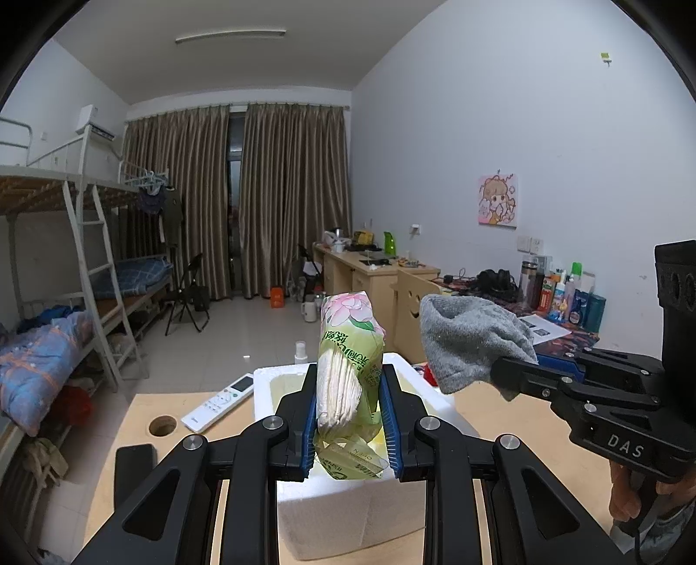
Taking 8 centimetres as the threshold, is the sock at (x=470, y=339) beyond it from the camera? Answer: yes
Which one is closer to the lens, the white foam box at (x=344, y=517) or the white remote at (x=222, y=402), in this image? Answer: the white foam box
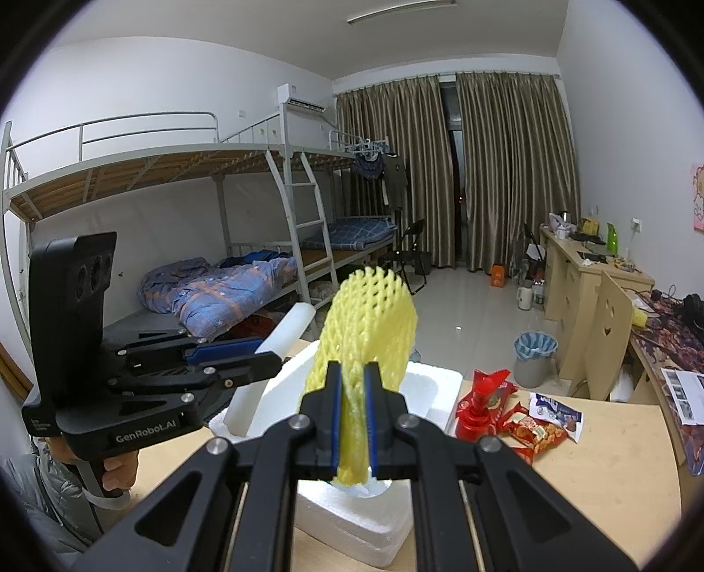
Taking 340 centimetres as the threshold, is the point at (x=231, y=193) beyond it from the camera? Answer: no
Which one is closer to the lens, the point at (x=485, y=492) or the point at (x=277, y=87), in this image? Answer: the point at (x=485, y=492)
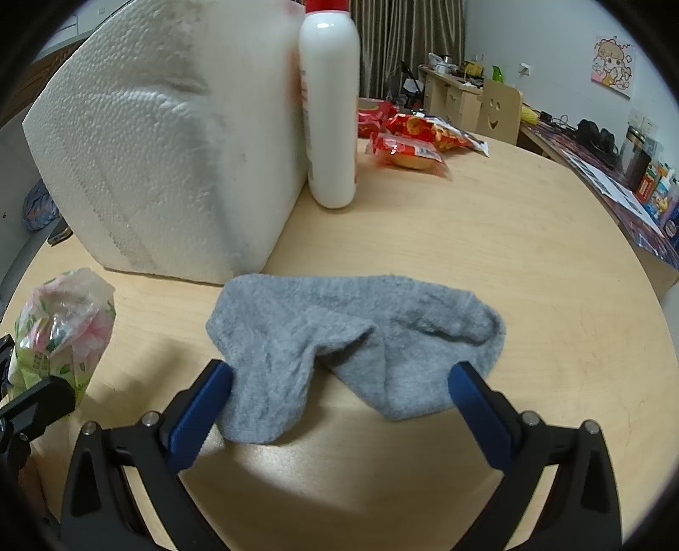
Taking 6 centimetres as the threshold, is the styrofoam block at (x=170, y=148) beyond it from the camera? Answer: yes
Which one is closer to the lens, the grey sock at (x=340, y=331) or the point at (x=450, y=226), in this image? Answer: the grey sock at (x=340, y=331)
